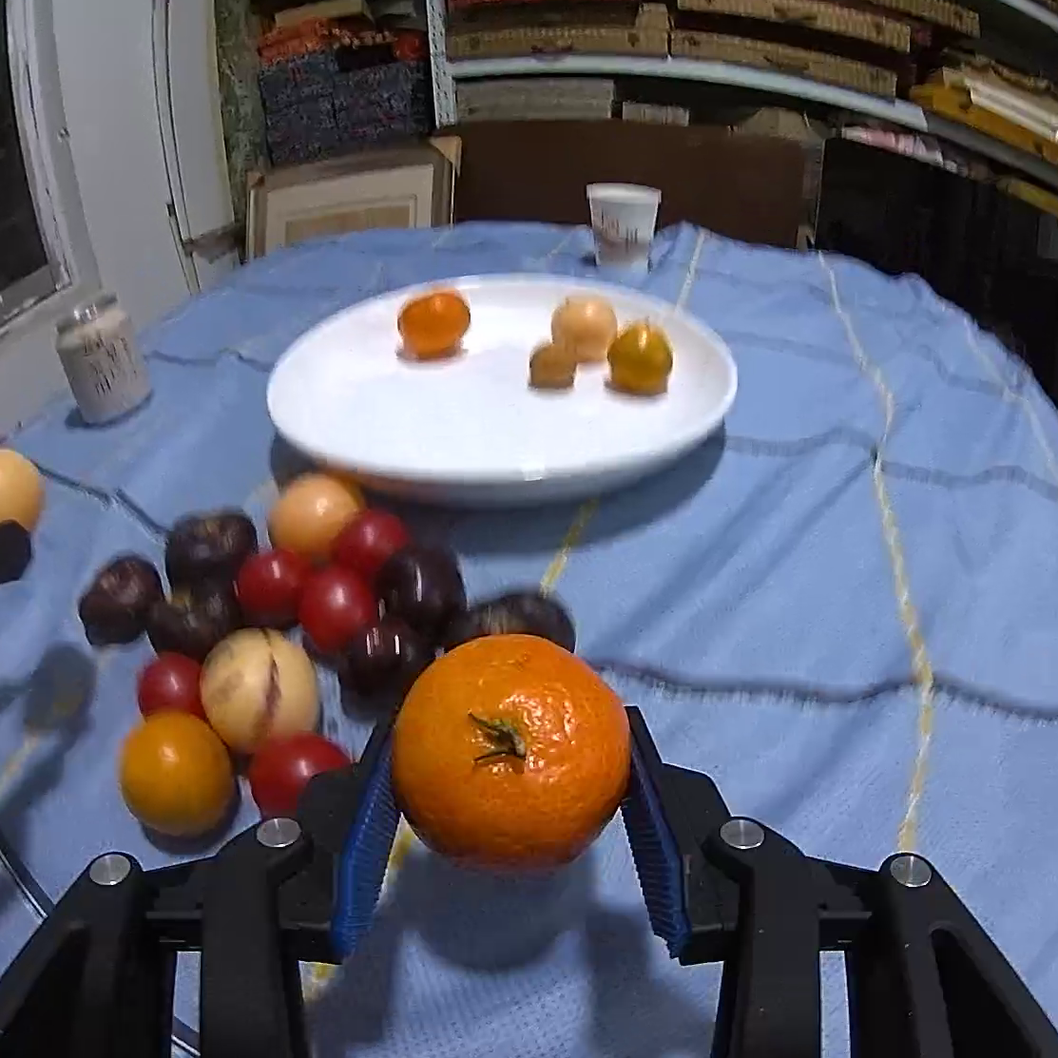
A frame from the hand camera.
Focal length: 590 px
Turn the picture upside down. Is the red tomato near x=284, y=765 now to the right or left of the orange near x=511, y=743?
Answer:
right
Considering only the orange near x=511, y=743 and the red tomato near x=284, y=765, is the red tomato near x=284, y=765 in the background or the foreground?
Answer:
the background
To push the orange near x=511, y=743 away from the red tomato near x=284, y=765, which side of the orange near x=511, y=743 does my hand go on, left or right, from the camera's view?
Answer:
left
